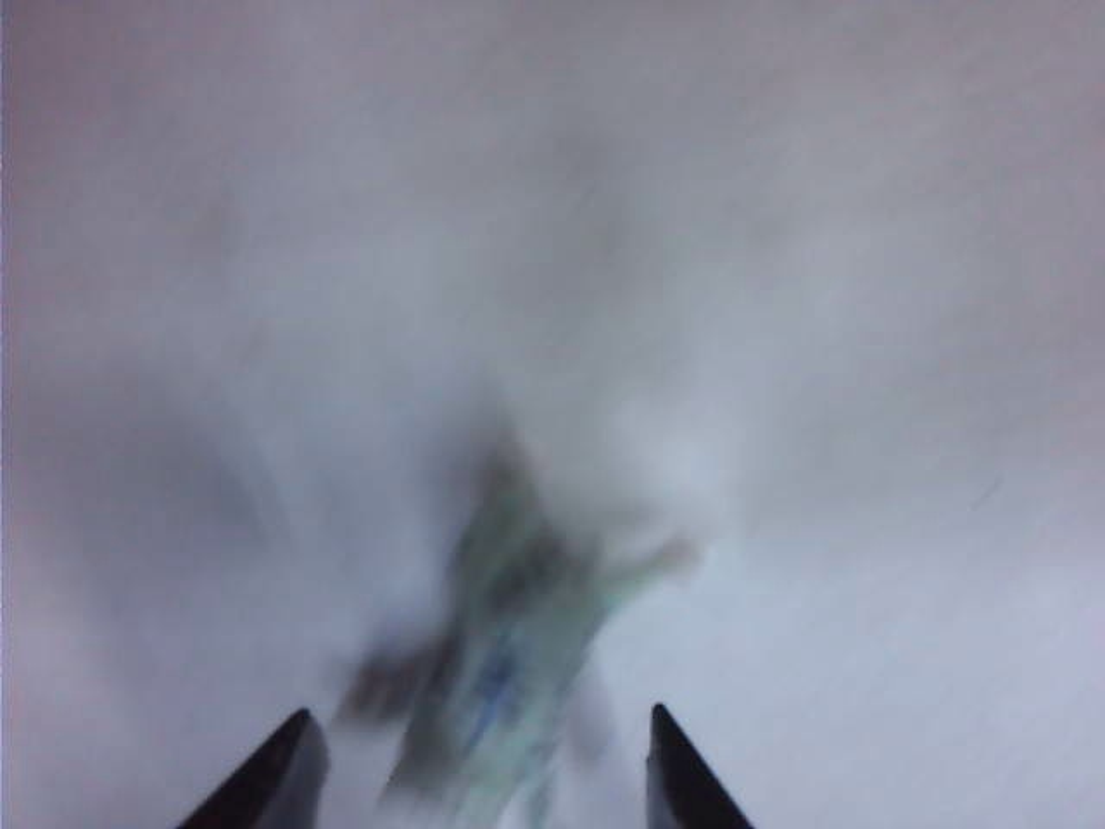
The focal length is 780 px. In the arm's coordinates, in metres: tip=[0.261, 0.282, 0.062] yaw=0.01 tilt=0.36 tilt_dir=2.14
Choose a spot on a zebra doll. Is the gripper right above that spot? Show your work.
Zebra doll: pixel (520, 641)
Where the gripper would land: (550, 592)
Error right in the picture ≈ -0.005 m
Error up in the picture ≈ -0.010 m
Picture right, in the arm's axes = (cos(yaw), sin(yaw)) = (cos(0.01), sin(0.01)) = (1.000, 0.010)
Picture up, in the arm's axes = (-sin(yaw), cos(yaw)) = (-0.010, 1.000)
Move = error right × picture right + error up × picture up = -0.005 × (1.000, 0.010) + (-0.010) × (-0.010, 1.000) = (-0.005, -0.010) m
Goal = tip + move = (0.261, 0.282) + (-0.005, -0.010) = (0.256, 0.272) m
Distance to move = √((-0.005)² + (-0.010)²) = 0.011 m
Lined up (within 0.02 m)? 0.011 < 0.02, so yes
